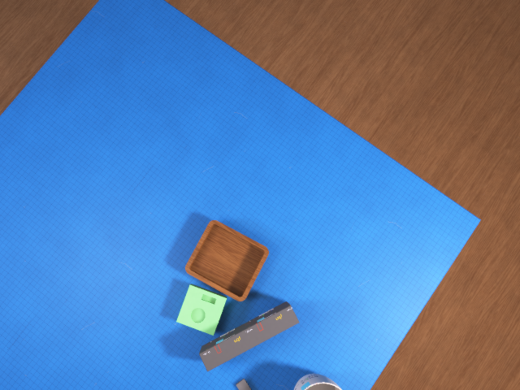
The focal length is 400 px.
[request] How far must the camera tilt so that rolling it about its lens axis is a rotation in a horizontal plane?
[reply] Around 9°.
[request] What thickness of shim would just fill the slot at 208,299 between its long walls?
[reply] Around 1.0 cm.
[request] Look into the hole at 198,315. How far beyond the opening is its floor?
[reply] Around 0.3 cm.
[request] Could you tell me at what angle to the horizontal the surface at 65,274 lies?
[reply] Around 0°.
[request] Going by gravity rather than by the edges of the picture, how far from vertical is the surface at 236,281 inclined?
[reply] Around 90°.
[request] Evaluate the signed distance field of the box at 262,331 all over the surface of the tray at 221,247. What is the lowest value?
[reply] Around 3.8 cm.
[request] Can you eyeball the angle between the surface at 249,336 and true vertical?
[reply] Around 90°.
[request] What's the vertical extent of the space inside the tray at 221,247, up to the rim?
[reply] Around 2.2 cm.
